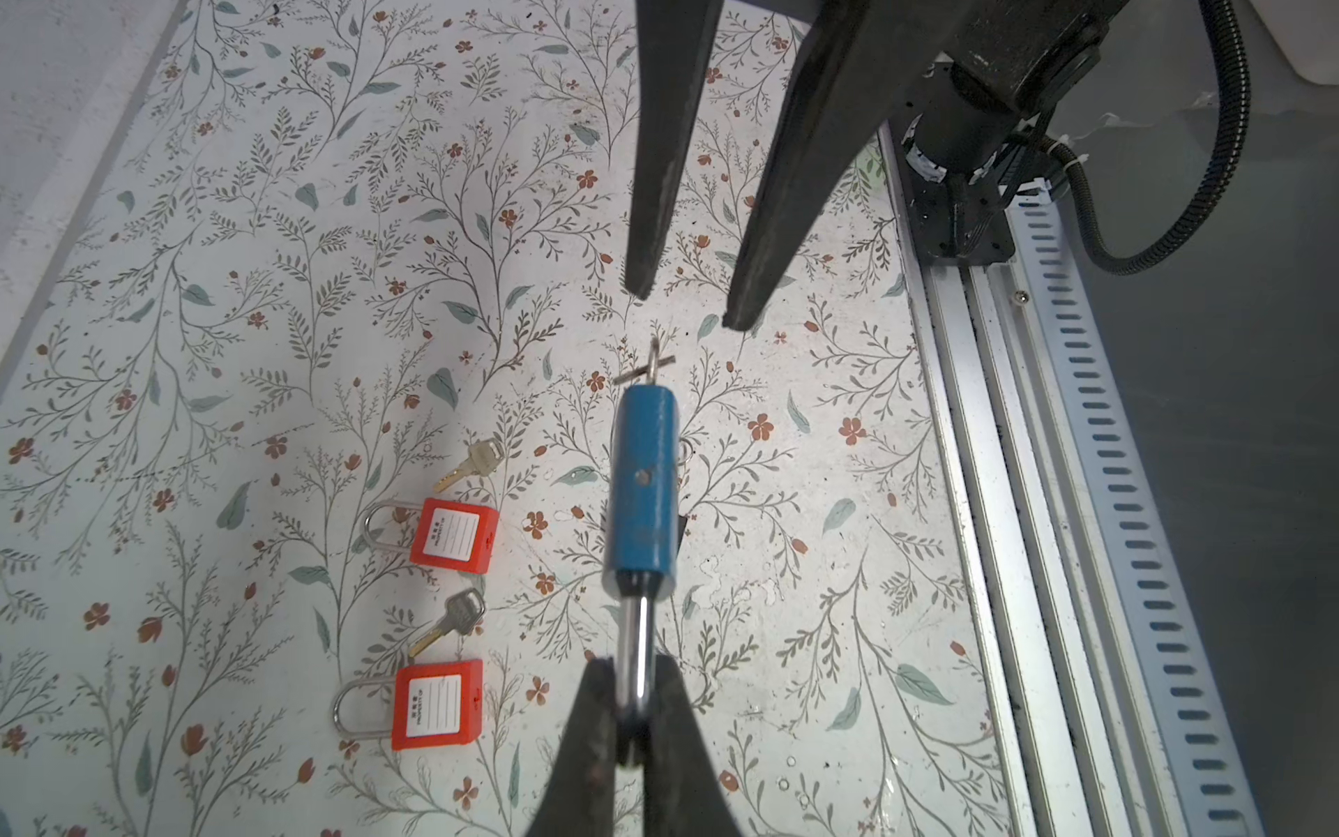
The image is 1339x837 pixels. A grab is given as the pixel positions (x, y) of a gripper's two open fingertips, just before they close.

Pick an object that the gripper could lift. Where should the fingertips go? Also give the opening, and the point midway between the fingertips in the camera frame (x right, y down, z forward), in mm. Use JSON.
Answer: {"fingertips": [[412, 529], [509, 545]], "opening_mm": 66, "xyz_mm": [-111, 76, 311]}

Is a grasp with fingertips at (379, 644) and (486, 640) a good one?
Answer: No

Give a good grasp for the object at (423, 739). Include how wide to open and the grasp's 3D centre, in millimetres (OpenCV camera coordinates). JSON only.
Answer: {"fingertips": [[388, 704], [499, 695]], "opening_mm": 67, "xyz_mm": [-110, 160, 281]}

